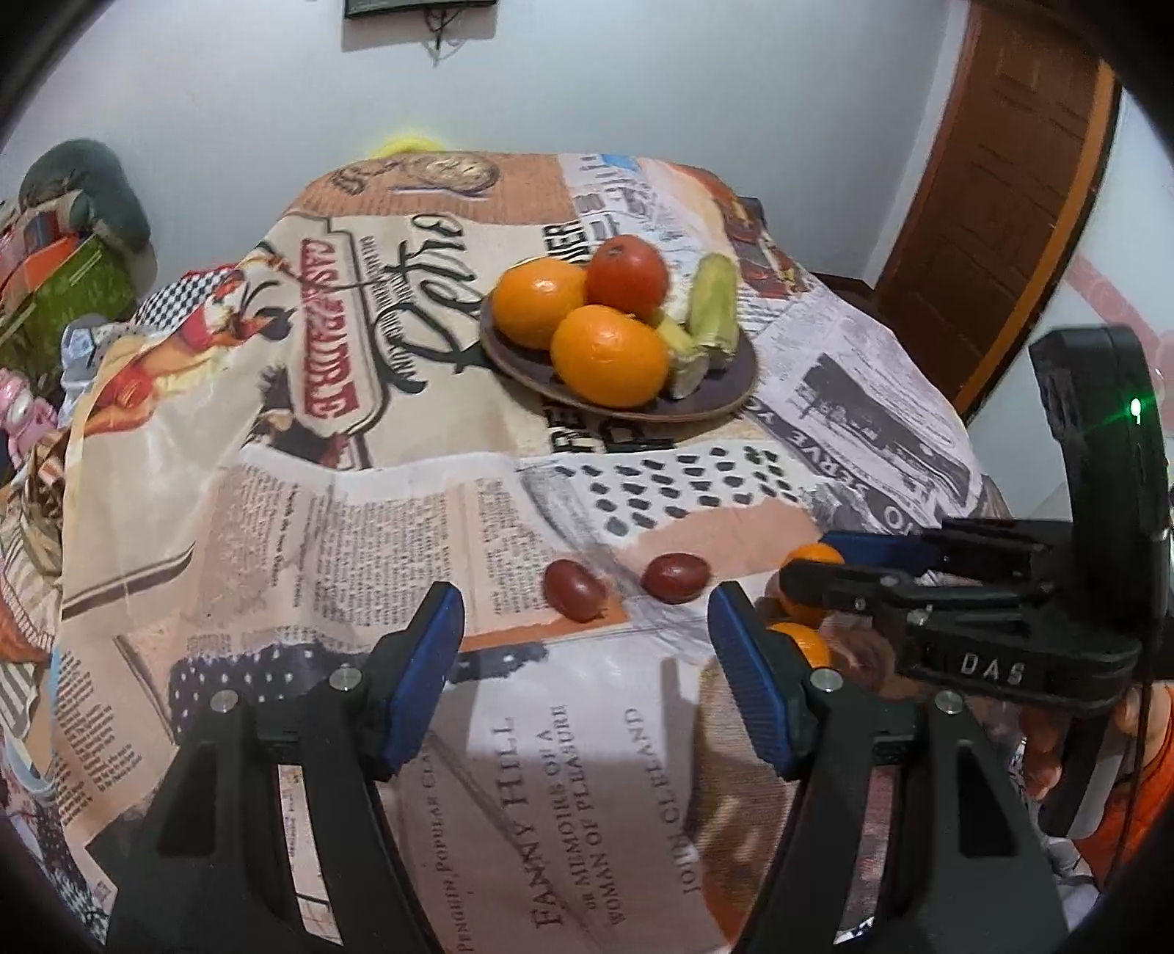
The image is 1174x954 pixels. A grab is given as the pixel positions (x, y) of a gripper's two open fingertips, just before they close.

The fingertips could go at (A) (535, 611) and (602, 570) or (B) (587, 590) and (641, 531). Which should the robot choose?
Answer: A

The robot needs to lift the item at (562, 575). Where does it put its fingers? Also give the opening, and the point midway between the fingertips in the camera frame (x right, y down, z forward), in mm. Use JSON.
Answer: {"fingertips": [[536, 625], [603, 564]], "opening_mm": 40, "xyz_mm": [-7, 49, 178]}

